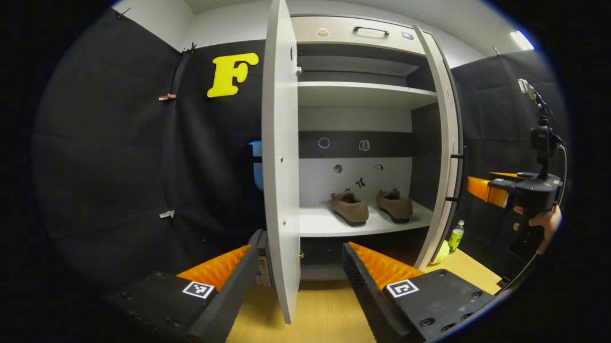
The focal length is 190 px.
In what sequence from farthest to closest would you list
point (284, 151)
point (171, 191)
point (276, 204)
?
point (171, 191) > point (284, 151) > point (276, 204)

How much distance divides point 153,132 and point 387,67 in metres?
1.117

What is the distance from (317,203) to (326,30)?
0.710m

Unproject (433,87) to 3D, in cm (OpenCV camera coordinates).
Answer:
(45.1, -32.2, 44.9)

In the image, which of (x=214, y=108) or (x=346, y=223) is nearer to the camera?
(x=346, y=223)

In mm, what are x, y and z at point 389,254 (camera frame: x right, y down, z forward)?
(320, 361, 571)

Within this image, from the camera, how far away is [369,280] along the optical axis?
0.086 m

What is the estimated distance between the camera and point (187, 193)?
814 mm

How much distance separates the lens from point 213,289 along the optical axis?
6.6 cm

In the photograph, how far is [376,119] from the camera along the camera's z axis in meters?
0.676

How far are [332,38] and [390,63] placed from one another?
0.268 m

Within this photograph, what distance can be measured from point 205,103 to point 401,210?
1.057 metres

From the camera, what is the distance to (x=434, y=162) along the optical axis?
20.69 inches

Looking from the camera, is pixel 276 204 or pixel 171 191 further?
pixel 171 191

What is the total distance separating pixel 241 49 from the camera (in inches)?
32.24

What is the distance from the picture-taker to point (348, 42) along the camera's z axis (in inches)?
15.41

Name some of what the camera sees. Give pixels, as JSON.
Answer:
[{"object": "handle", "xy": [368, 30]}, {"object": "small green bottle", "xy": [455, 235]}, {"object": "wooden floor", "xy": [312, 324]}]

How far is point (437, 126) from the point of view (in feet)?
1.593
